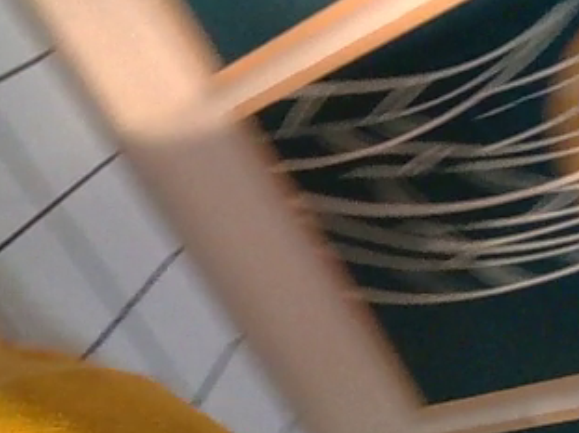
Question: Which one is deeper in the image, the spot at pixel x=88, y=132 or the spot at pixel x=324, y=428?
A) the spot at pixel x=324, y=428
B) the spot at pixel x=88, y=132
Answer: A

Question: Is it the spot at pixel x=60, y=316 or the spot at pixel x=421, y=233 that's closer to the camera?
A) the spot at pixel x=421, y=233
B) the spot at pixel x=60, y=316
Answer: B

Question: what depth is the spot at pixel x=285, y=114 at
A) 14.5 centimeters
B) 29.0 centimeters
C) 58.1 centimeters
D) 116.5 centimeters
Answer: C

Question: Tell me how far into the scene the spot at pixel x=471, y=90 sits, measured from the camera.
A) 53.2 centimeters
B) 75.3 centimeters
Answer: A

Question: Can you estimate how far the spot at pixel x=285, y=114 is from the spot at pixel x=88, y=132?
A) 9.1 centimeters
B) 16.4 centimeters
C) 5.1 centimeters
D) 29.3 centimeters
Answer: B

